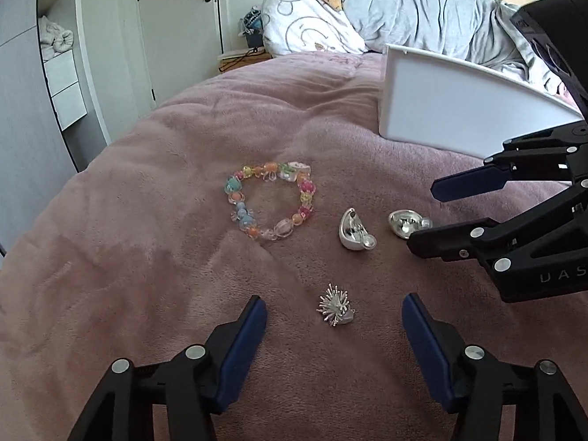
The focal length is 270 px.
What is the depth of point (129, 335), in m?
0.10
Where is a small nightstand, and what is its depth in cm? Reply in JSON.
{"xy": [236, 59], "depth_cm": 112.1}
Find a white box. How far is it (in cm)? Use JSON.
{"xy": [439, 100], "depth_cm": 22.6}
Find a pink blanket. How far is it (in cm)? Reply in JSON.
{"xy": [135, 262], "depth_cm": 13.4}
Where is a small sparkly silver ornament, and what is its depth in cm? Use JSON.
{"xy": [334, 306], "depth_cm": 12.9}
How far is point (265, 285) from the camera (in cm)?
13.6
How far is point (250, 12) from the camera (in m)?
1.14
